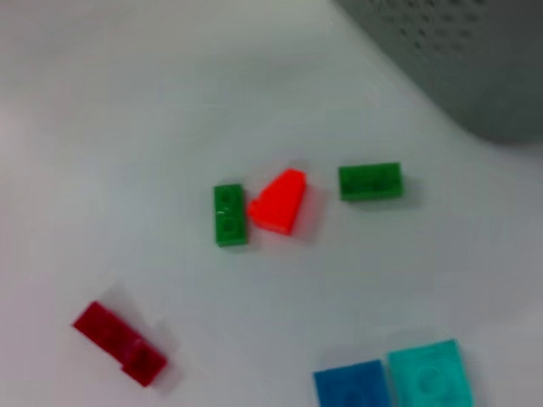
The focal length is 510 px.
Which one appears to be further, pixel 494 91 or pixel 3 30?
pixel 3 30

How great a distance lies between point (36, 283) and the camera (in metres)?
0.281

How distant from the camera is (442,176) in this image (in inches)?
10.87

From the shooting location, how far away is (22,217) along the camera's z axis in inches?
11.58

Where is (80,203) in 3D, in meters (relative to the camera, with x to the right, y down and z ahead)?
(-0.111, -0.001, 0.293)

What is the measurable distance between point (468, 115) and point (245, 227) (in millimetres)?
129

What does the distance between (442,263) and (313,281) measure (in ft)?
0.217

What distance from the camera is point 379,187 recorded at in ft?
0.872

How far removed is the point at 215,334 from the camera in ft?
0.862

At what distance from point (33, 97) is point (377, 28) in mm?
209

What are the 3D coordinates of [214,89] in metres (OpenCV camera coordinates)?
(-0.037, -0.069, 0.306)

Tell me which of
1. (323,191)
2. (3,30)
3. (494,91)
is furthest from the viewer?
(3,30)

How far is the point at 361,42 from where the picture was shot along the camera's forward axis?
305 millimetres

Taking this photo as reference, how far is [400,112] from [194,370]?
0.581 ft

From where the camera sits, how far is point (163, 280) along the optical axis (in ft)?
0.899

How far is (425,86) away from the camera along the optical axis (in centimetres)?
27.7

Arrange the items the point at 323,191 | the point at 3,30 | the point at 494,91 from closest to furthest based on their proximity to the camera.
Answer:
the point at 494,91 → the point at 323,191 → the point at 3,30

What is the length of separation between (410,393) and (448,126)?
141 mm

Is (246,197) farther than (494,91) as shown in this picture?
Yes

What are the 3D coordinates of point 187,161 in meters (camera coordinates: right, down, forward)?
(-0.051, -0.025, 0.294)

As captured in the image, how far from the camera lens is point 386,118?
0.289 m

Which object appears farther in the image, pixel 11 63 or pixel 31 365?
pixel 11 63

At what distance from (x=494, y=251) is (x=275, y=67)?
0.159 metres
